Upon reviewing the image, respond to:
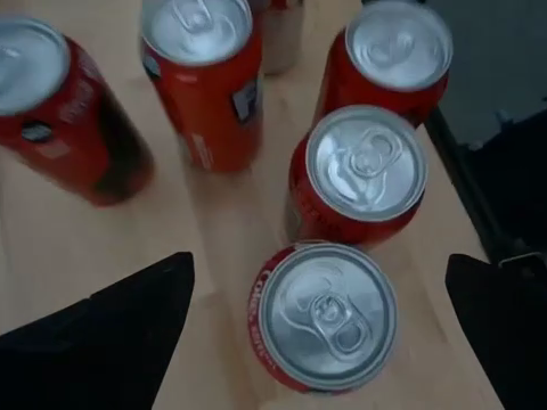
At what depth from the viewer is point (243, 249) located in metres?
0.27

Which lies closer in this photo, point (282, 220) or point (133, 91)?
point (282, 220)

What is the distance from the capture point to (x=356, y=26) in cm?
18.7

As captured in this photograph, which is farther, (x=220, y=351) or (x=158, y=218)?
(x=158, y=218)

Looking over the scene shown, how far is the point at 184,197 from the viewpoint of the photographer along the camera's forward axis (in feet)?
0.93

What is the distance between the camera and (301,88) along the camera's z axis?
1.038 ft

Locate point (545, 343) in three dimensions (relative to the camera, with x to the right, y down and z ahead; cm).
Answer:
(5.4, 2.7, 6.9)

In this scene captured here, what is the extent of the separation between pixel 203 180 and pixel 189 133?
0.06m

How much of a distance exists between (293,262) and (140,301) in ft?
0.27

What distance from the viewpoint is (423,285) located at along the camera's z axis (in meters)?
0.27

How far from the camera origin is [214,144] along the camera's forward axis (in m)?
0.24

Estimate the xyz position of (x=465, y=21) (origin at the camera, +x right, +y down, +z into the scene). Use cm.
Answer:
(63.5, -61.0, 118.6)

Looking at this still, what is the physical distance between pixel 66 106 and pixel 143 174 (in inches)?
3.83

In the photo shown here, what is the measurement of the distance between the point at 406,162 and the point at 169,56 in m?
0.12

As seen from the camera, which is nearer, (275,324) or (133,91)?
(275,324)

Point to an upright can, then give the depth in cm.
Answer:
[325,316], 14.2 cm

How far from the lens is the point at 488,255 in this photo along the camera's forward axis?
10.77 inches

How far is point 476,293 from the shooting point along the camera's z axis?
9.0cm
